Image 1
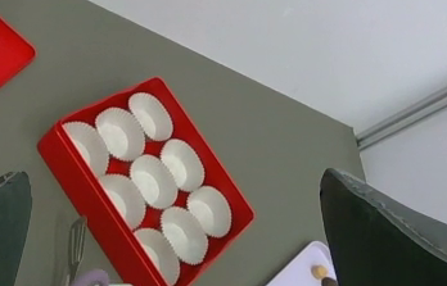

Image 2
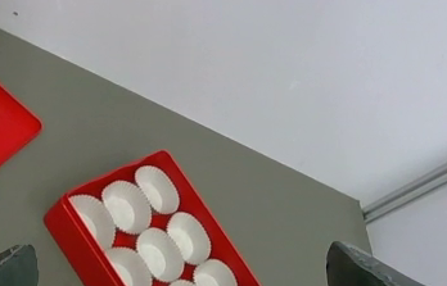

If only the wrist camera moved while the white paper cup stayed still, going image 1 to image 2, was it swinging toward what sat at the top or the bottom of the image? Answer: the top
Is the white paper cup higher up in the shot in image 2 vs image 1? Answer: no
